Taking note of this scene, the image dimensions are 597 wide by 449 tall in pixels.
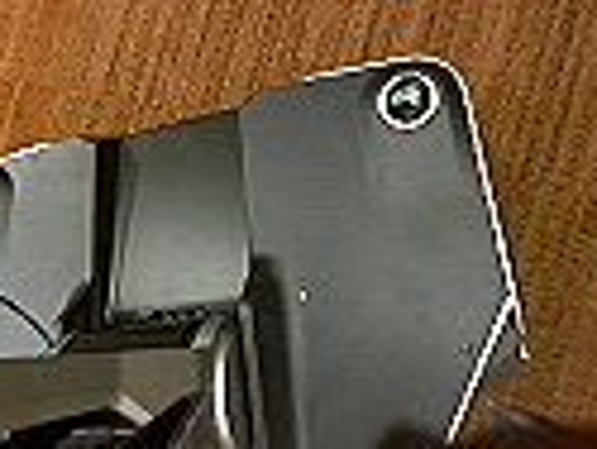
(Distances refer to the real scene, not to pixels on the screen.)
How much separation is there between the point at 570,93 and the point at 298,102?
0.430 metres

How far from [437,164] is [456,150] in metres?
0.021

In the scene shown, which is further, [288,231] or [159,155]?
[159,155]

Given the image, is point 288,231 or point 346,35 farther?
point 346,35

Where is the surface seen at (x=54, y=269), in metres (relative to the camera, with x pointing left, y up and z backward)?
(0.283, -0.053, -0.490)

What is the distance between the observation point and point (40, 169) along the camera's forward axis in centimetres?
51.7

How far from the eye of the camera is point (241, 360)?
37.5 centimetres

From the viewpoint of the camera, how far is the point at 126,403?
267 mm

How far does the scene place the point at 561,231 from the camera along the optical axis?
0.614 metres

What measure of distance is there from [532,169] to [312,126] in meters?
0.377

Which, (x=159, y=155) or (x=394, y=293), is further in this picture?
(x=159, y=155)

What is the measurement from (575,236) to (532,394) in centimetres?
22.5

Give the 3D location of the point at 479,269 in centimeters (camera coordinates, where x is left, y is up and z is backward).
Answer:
(-15.7, -3.9, -38.0)

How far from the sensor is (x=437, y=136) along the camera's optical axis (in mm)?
405

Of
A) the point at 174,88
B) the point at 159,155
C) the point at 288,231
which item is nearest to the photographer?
the point at 288,231

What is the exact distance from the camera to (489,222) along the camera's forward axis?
0.387m

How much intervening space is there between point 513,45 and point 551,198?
0.231m

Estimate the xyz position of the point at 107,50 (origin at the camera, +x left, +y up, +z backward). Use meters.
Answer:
(0.369, 0.338, -0.818)

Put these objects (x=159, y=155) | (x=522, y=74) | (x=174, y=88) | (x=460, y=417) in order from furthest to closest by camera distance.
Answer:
(x=174, y=88) → (x=522, y=74) → (x=159, y=155) → (x=460, y=417)

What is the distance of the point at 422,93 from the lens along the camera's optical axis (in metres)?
0.411

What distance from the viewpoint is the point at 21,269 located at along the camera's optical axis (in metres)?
0.503

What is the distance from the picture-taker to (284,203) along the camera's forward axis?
1.415 feet

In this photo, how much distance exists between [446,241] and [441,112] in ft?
0.394
